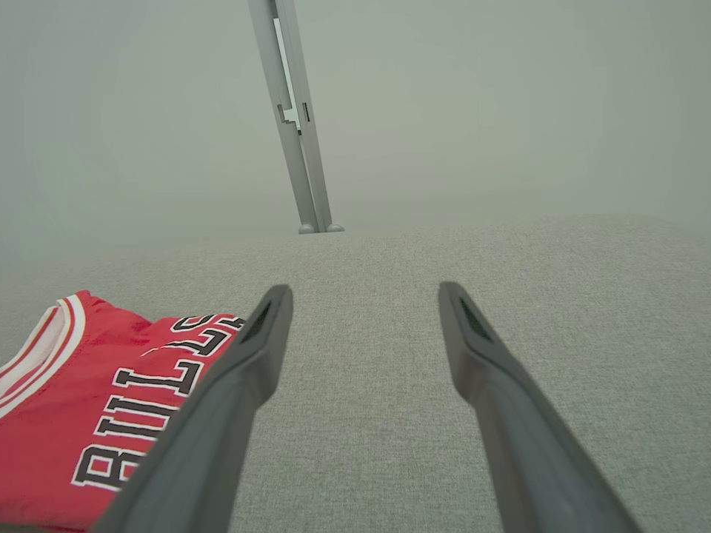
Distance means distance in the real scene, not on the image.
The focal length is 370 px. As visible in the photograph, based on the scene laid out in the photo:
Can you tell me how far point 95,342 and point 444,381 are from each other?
0.287 m

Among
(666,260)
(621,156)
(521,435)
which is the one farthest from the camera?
(621,156)

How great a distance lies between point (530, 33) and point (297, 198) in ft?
1.762

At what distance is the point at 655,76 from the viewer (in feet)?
2.072

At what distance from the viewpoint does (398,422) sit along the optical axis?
24.7 centimetres

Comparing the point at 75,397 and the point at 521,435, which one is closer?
the point at 521,435

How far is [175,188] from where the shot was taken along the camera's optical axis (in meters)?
0.837

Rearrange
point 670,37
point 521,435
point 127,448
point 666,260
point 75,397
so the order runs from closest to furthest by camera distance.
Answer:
point 521,435
point 127,448
point 75,397
point 666,260
point 670,37

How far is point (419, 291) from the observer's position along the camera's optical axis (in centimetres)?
36.1

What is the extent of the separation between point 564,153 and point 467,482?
0.699m

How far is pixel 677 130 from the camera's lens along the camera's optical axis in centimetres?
67.7

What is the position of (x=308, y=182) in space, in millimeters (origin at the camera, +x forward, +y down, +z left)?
(808, -186, 103)

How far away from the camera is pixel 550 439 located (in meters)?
0.062

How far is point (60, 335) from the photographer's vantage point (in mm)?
307

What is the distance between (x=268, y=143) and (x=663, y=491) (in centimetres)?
77.4

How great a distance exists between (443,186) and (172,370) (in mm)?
642

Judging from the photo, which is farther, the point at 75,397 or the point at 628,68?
the point at 628,68

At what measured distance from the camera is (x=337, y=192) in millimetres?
802

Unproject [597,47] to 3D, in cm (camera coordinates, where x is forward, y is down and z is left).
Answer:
(61.5, -37.7, -41.6)

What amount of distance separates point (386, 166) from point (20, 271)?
0.660m

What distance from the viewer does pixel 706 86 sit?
63.3 centimetres

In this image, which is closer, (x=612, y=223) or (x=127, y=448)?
(x=127, y=448)

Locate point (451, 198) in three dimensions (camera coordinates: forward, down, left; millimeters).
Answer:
(779, -145, -205)
